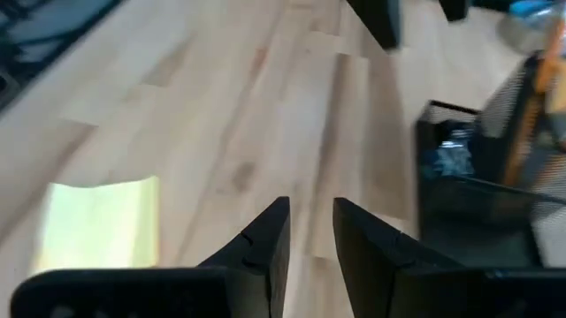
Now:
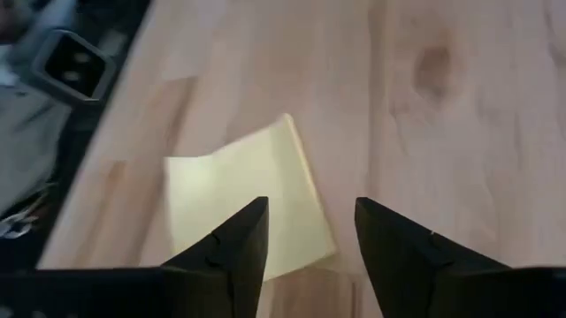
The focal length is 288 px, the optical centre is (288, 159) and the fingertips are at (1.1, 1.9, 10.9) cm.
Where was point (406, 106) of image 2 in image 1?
[222, 190]
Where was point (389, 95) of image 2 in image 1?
[217, 181]
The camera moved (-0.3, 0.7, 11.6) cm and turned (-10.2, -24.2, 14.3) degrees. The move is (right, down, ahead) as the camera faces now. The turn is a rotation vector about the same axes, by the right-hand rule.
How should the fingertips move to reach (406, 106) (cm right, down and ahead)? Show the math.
Match in image 1: (222, 190)
Lens distortion: small
With the camera's turn undone = (222, 190) rotated by (10.2, 24.2, -14.3) degrees = (348, 138)
Disparity in x = 348 - 406 = -58 px
Pixels from centre = 348 - 288 = 60 px
Depth = (focal length × move right - pixels from centre × move ahead) / disparity = (288 × (-0.3) - 60 × 11.6) / (-58) = (-86.4 - 696) / (-58) = -782.4 / (-58) = 13.5 cm
Right of the camera = (x - centre x) × depth / focal length = (406 - 288) × 13.5 / 288 = 5.5 cm
Down from the camera = (y - centre y) × depth / focal length = (106 - 159) × 13.5 / 288 = -2.5 cm
Offset = (right, down, depth) - fingertips = (5.5, -2.5, 13.5) - (1.1, 1.9, 10.9) = (4.4, -4.4, 2.6) cm
Between the fingers? no
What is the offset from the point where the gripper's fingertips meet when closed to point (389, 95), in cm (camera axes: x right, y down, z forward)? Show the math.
Match in image 1: (217, 181)
Lens distortion: small
With the camera's turn undone = (217, 181) rotated by (10.2, 24.2, -14.3) degrees = (341, 131)
Disparity in x = 341 - 389 = -48 px
Pixels from centre = 341 - 288 = 53 px
Depth = (focal length × move right - pixels from centre × move ahead) / disparity = (288 × (-0.3) - 53 × 11.6) / (-48) = (-86.4 - 614.8) / (-48) = -701.2 / (-48) = 14.6 cm
Right of the camera = (x - centre x) × depth / focal length = (389 - 288) × 14.6 / 288 = 5.1 cm
Down from the camera = (y - centre y) × depth / focal length = (95 - 159) × 14.6 / 288 = -3.2 cm
Offset = (right, down, depth) - fingertips = (5.1, -3.2, 14.6) - (1.1, 1.9, 10.9) = (4.0, -5.1, 3.7) cm
Between the fingers? no
